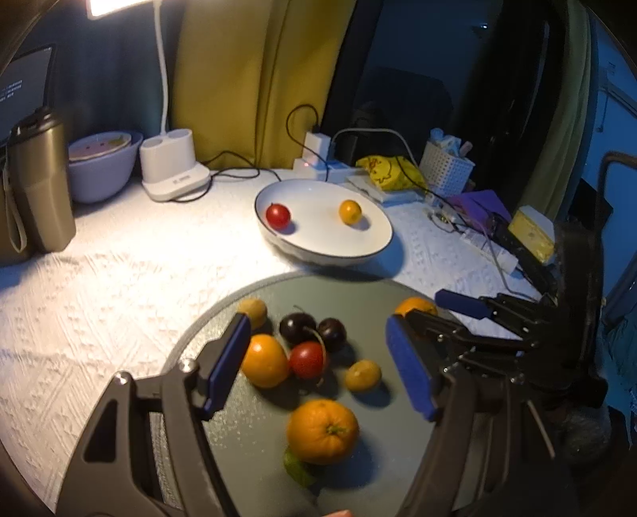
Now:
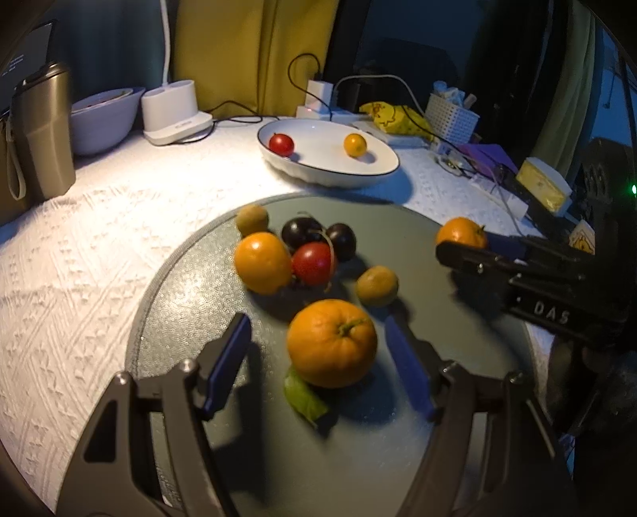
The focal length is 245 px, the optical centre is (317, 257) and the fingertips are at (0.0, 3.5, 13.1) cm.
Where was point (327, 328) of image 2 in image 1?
[318, 429]
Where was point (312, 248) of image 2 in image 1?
[307, 348]
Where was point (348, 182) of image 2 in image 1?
[342, 263]
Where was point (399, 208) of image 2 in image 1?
[389, 283]
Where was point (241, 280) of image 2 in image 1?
[246, 376]
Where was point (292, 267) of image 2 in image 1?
[289, 364]
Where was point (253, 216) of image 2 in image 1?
[253, 312]
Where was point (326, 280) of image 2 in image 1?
[318, 376]
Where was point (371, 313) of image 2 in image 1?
[357, 399]
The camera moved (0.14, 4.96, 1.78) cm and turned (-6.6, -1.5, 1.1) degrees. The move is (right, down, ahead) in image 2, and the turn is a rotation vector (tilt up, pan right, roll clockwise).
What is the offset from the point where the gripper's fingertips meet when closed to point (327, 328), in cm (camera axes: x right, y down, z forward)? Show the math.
Match in image 1: (318, 429)
Lens distortion: too large to triangulate
Estimated depth ≈ 10.0 cm
Right of the camera = (x - centre x) · depth / focal length = (327 - 317) · 10.0 / 245 = 0.4 cm
Down from the camera = (y - centre y) · depth / focal length = (328 - 257) · 10.0 / 245 = 2.9 cm
Offset = (right, down, depth) - fingertips = (0.4, 2.9, 10.0) - (0.0, 3.5, 13.1) = (0.4, -0.6, -3.1) cm
Between the fingers? maybe
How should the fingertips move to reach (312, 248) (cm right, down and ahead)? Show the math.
Match in image 1: (307, 348)
Lens distortion: too large to triangulate
Estimated depth ≈ 14.6 cm
Right of the camera = (x - centre x) · depth / focal length = (312 - 317) · 14.6 / 245 = -0.3 cm
Down from the camera = (y - centre y) · depth / focal length = (248 - 257) · 14.6 / 245 = -0.5 cm
Offset = (right, down, depth) - fingertips = (-0.3, -0.5, 14.6) - (0.0, 3.5, 13.1) = (-0.3, -4.0, 1.5) cm
Between the fingers? no
